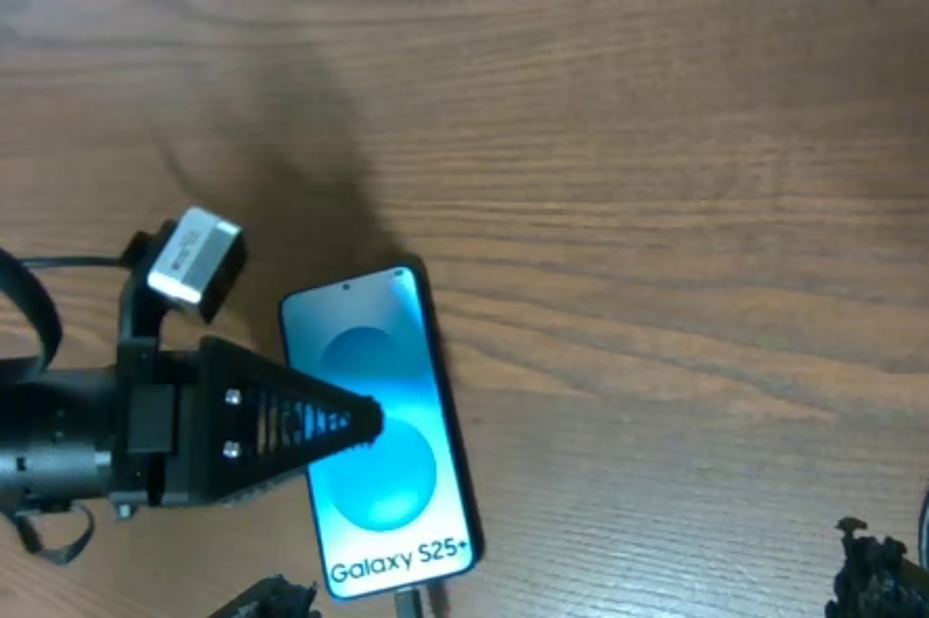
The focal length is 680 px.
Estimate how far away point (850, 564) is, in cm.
9.0
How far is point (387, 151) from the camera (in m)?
0.367
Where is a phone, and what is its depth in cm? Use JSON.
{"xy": [391, 487], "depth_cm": 33.4}
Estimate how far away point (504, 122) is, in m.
0.338
